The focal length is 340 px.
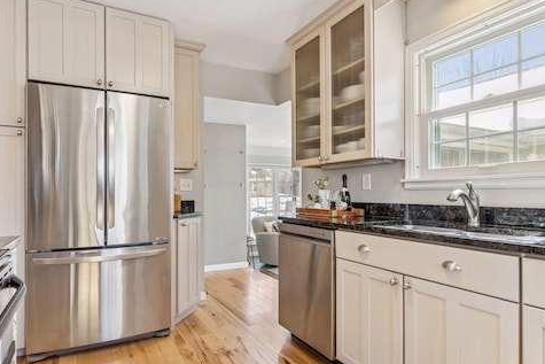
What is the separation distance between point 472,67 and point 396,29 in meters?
0.56

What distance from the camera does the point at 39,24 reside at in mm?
2228

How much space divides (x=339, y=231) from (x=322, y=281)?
0.34 m

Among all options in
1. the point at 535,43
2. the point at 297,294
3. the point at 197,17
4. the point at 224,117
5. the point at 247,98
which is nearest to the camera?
the point at 535,43

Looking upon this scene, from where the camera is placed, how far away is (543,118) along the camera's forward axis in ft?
5.93

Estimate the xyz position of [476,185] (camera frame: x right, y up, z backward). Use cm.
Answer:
(114, -2, -197)

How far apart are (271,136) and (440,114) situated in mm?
4201

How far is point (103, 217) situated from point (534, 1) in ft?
9.05

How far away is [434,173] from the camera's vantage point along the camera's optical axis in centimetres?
226

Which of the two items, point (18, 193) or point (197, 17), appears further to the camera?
point (197, 17)

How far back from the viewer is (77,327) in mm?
2165

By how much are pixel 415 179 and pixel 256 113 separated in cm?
269

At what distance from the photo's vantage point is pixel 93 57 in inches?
93.5

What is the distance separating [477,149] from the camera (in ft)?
6.85

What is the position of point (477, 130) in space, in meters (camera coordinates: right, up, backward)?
(1.21, 0.30, -2.10)

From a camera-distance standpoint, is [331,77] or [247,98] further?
[247,98]

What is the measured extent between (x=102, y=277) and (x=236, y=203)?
10.3 ft

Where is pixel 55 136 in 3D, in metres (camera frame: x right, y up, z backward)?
(-1.42, 0.30, -2.14)

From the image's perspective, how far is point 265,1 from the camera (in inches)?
98.5

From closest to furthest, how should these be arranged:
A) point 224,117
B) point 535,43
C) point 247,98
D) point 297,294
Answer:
point 535,43 → point 297,294 → point 247,98 → point 224,117

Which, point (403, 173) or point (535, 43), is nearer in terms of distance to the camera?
point (535, 43)

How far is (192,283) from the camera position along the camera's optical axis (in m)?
2.92

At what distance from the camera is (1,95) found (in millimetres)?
2110
